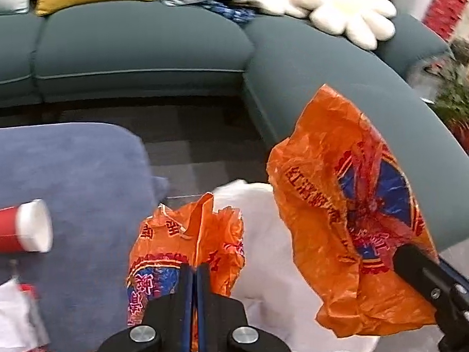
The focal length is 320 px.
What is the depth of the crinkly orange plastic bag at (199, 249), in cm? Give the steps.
Real span ≈ 5.4 cm
Opposite edges: (128, 271), (244, 236)
Span in pixels = sqrt((244 - 128)^2 + (271 - 236)^2) = 121 px
Distance = focal length * real span / span in pixels = 320 * 5.4 / 121 = 14.3 cm
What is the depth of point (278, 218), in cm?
40.7
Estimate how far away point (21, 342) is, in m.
0.266
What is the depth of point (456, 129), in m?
1.367
